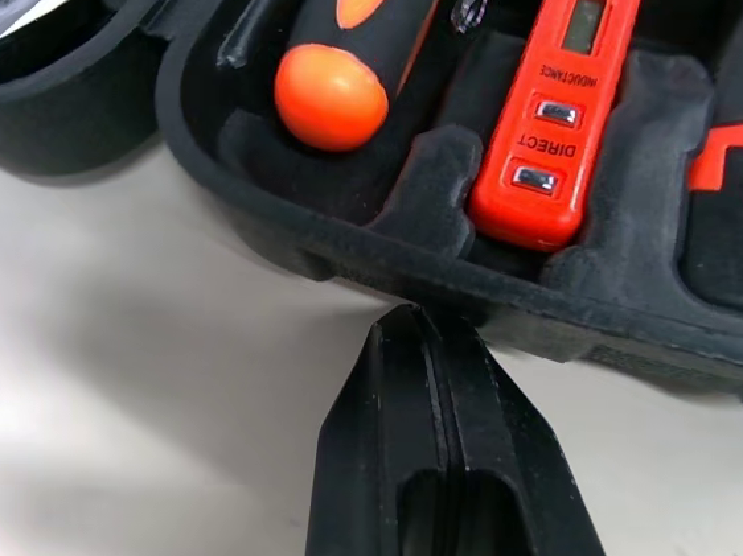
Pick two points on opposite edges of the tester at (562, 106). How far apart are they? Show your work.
Actual size ≈ 1.7 cm
Edges: (509, 92), (606, 118)
Apparent size = √((606 - 509)² + (118 - 92)²) = 100 px
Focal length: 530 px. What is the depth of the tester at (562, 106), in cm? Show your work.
Depth = focal length · actual size / apparent size = 530 · 1.7 / 100 = 9.0 cm
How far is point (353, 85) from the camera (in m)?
0.094
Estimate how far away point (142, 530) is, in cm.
8.9
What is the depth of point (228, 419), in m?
0.095
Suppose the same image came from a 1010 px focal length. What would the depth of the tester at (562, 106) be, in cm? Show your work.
Depth = focal length · actual size / apparent size = 1010 · 1.7 / 100 = 17.2 cm
